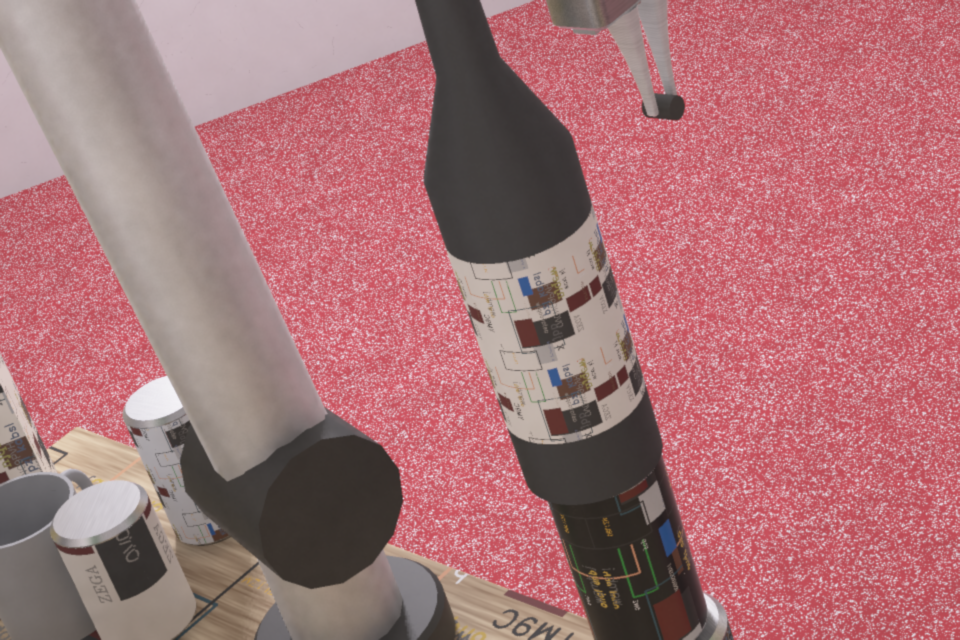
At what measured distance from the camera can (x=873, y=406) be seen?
2965mm

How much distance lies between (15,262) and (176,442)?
8.594 feet

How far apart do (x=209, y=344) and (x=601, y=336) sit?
1.075 feet

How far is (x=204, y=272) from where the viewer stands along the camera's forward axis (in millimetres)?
1286

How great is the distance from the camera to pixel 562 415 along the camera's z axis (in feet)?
3.549

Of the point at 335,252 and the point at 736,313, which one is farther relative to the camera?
the point at 335,252

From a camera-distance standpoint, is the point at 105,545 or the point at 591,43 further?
the point at 591,43

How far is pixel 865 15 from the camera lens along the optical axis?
398.6cm

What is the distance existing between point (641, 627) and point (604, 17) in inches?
16.97

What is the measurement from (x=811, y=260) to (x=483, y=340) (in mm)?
2307

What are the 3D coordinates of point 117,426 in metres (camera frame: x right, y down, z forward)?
(-0.590, 0.173, 3.502)

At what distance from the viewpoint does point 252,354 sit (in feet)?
4.339

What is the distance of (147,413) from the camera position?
1.608 meters

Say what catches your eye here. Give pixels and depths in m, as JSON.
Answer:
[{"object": "cap", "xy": [667, 107], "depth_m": 1.480}, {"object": "mug", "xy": [37, 560], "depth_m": 1.564}]

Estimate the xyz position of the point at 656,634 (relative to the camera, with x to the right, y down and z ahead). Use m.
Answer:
(0.096, 0.171, 1.166)

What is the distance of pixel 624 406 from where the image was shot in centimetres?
109.2

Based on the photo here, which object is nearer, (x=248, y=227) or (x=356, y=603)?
(x=356, y=603)

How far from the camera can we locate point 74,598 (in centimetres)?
159.0
